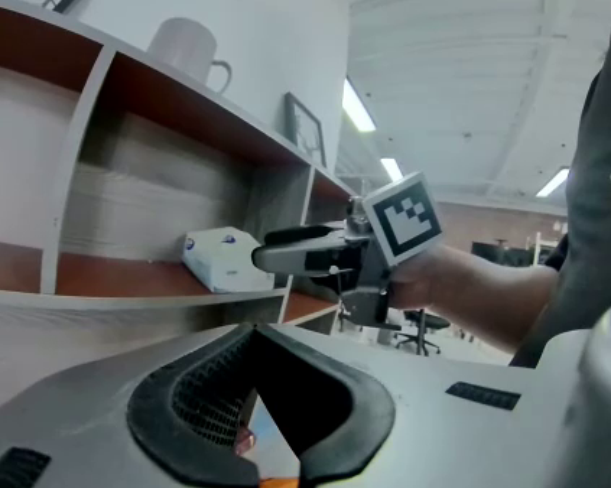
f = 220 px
<question>How much distance lies between the tissue pack @ (x=224, y=260) and pixel (x=283, y=208), point to point, in millimetres? Roughly is fine. Digits only.</question>
<answer>152</answer>
<question>Tell me the distance between the camera and pixel (x=390, y=106). I need it in millimetres. Roughly is fine. Digits only.</question>
<answer>2372</answer>
<question>Order the tissue pack @ (x=224, y=260) and pixel (x=223, y=98) by distance to the camera: which is closest?</question>
<answer>pixel (x=223, y=98)</answer>
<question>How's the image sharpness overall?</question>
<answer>somewhat soft and hazy</answer>
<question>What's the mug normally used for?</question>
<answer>holding hot drinks</answer>
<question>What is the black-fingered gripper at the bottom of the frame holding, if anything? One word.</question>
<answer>nothing</answer>
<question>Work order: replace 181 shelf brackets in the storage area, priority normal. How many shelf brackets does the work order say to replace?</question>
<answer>181 brackets</answer>
<question>Note to self: check how much farther pixel (x=197, y=212) is from the camera than pixel (x=83, y=266). I need it in millimetres. Roughly is fine. Digits only.</question>
<answer>163</answer>
